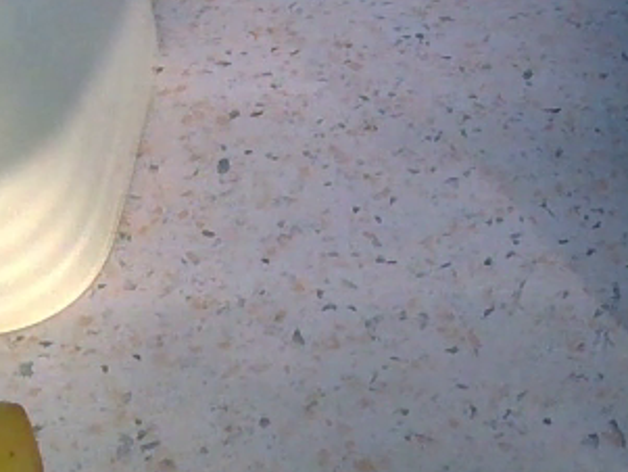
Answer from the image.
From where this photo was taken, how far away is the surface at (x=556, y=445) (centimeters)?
17.2 cm.
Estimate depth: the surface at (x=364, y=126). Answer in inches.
9.1 in.
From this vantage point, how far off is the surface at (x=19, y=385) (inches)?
7.5 in.
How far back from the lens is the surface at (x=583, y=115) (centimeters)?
22.9 cm.
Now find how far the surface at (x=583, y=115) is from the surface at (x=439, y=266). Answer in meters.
0.069 m.
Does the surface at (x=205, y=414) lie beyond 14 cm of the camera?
Yes.
